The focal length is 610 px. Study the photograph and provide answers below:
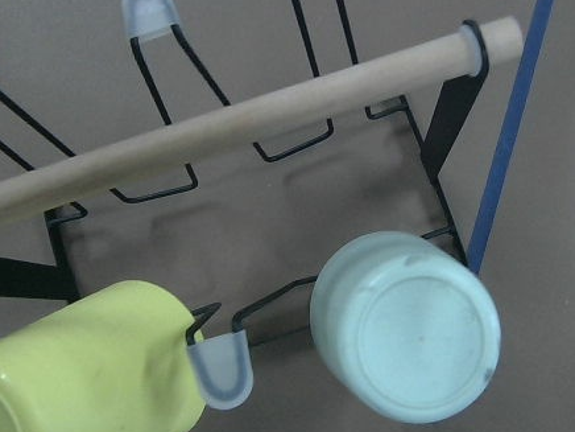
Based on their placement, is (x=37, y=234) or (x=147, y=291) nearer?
(x=147, y=291)

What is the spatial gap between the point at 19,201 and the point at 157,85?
209mm

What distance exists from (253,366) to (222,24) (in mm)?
218

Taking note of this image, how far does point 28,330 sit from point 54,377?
0.087 ft

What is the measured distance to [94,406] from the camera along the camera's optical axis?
0.23 metres

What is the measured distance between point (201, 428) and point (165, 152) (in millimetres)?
214

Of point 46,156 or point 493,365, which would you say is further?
point 46,156

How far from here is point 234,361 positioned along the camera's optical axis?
0.21 meters

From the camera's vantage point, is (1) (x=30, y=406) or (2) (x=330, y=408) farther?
(2) (x=330, y=408)

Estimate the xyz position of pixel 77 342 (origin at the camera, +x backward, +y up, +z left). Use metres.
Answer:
(-0.233, -0.047, 0.077)

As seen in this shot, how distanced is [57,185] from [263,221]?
0.18 m

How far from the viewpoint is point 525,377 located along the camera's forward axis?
347 millimetres

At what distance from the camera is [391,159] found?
375mm

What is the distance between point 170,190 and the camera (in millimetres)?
383

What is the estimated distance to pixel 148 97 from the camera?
39.8cm

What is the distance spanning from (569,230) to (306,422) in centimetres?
19.2

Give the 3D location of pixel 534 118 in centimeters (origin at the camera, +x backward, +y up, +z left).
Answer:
(-37.1, 6.1, -15.4)

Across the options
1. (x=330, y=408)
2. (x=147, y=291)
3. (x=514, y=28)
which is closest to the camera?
(x=514, y=28)

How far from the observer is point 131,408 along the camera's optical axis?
239mm

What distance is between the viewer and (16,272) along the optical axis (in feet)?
1.05

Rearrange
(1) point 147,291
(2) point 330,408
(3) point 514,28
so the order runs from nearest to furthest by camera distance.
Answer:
(3) point 514,28, (1) point 147,291, (2) point 330,408

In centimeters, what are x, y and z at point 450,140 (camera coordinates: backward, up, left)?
(-28.1, 3.5, -7.6)

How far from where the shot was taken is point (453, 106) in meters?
0.25
